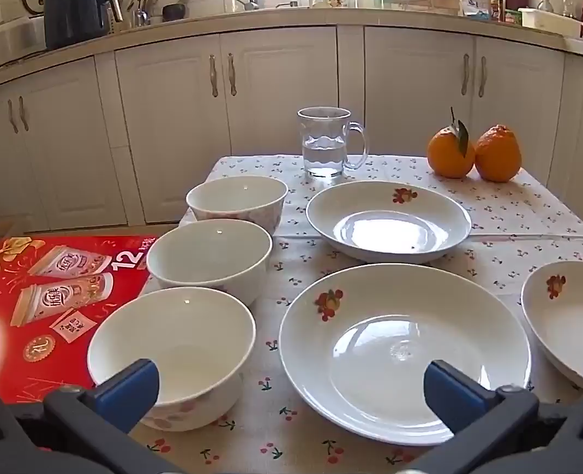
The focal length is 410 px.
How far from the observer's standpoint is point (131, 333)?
0.888 ft

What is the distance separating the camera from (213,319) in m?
0.284

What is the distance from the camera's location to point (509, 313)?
280 millimetres

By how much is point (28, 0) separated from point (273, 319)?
201.6cm

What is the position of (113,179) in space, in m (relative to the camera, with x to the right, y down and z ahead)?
(-0.681, -0.229, 1.446)

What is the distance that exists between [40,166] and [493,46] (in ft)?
5.756

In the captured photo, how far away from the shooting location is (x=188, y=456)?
0.222 m

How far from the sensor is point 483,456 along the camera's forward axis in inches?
2.50

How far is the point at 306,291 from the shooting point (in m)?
0.319

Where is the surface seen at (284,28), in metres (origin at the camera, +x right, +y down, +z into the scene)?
(-0.023, -0.668, 1.180)

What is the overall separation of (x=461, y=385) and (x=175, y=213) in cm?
149.9

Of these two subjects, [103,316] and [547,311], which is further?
[103,316]

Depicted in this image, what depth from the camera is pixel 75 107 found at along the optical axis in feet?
4.271

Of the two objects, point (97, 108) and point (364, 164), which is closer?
point (364, 164)

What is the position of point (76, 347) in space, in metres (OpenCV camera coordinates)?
(-0.212, 0.105, 0.348)

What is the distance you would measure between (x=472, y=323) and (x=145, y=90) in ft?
4.300

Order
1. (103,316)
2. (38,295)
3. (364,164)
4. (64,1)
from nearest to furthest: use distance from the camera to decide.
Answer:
1. (103,316)
2. (38,295)
3. (364,164)
4. (64,1)

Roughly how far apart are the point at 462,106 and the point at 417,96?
0.556 ft

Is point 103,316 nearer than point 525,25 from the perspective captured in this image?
Yes

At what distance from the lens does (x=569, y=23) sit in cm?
109.2

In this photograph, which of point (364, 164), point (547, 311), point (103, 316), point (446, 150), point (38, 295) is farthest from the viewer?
point (364, 164)

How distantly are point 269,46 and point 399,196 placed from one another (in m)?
0.924

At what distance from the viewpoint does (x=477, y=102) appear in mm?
1260
